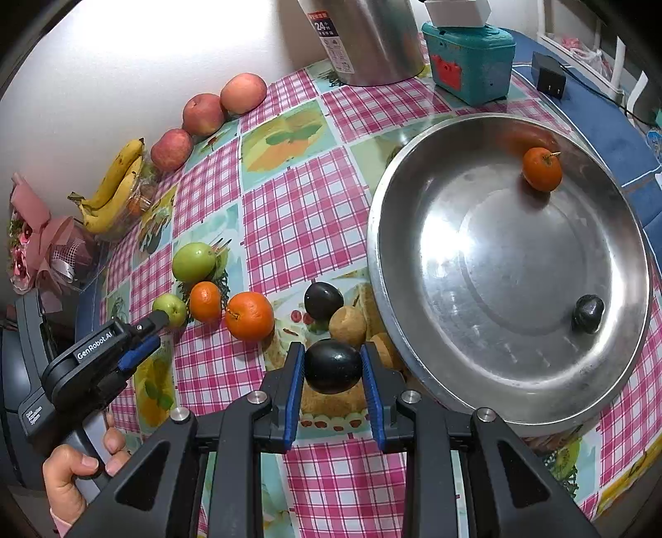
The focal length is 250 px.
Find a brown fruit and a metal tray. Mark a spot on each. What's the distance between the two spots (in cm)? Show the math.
Brown fruit: at (348, 322), depth: about 15.9 cm
Metal tray: at (481, 264), depth: about 15.5 cm
Difference in the image plane: about 10.2 cm
Depth difference = 15.9 - 15.5 = 0.4 cm
Straight-line distance = sqrt(difference in the image plane^2 + depth difference^2) = sqrt(10.2^2 + 0.4^2) = 10.2 cm
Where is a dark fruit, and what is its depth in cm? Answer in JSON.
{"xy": [332, 365], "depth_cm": 11.0}
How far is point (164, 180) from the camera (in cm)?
37.0
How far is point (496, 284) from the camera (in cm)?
14.8
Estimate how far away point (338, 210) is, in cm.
20.7
